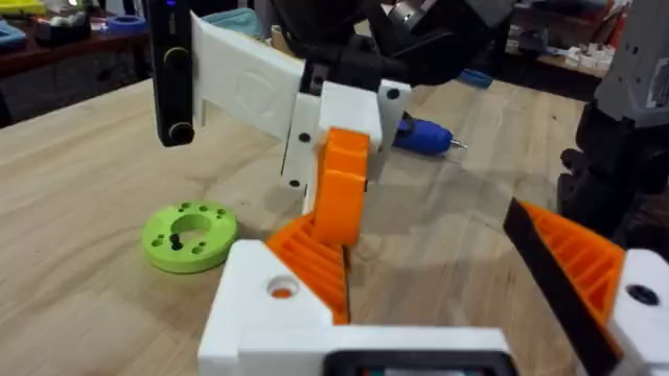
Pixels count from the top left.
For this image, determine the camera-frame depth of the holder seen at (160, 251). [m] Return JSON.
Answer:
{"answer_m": 0.341}
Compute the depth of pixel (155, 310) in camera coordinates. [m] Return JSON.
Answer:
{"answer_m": 0.313}
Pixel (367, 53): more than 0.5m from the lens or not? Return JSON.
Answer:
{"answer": false}
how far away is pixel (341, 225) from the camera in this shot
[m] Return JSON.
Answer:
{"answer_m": 0.123}
